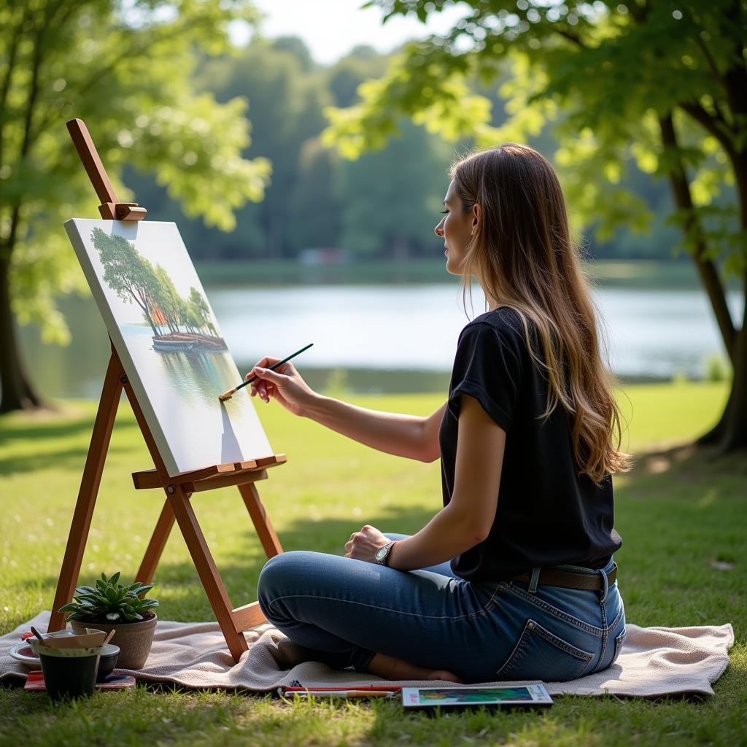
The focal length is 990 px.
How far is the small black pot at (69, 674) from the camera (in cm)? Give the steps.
Endpoints: (39, 658), (99, 658)
Actual span ≈ 19.1 cm
Span in pixels = 99 - 39 = 60 px
Distance from the camera = focal length × actual span / span in pixels = 990 × 19.1 / 60 = 315.1 cm
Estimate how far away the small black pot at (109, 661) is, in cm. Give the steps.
Endpoints: (112, 644), (101, 682)
Actual span ≈ 13.2 cm
Span in pixels = √((112 - 101)² + (682 - 644)²) = 40 px
Distance from the camera = focal length × actual span / span in pixels = 990 × 13.2 / 40 = 326.7 cm
